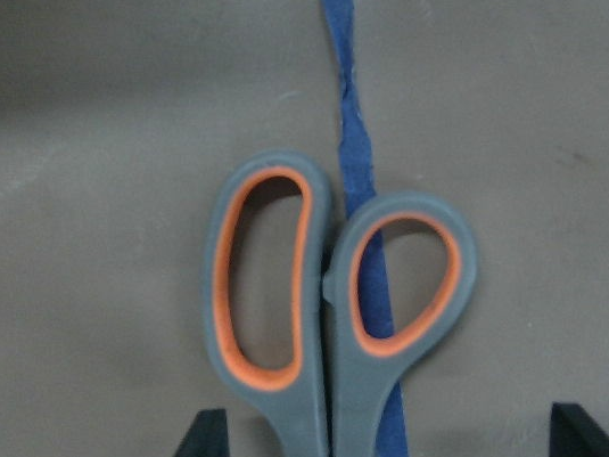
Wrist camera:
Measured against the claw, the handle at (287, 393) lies left.
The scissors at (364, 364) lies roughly 20 mm from the fingertips.
